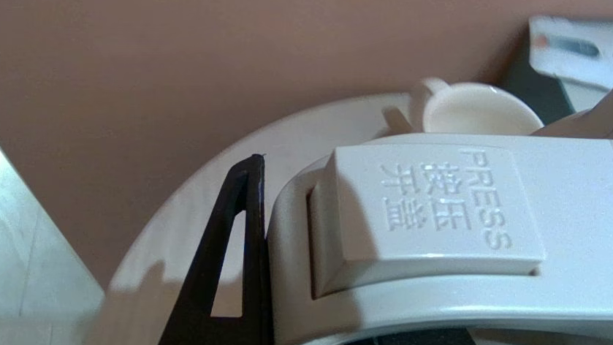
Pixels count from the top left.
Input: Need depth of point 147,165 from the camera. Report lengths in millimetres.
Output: 624 millimetres
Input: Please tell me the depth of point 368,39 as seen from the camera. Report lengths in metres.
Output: 0.482 metres
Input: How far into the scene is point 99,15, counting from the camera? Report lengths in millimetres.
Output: 429 millimetres
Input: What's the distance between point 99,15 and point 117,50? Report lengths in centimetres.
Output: 4.2 centimetres
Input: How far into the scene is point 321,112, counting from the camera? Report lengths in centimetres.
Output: 50.6 centimetres
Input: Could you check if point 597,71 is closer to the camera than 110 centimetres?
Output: Yes
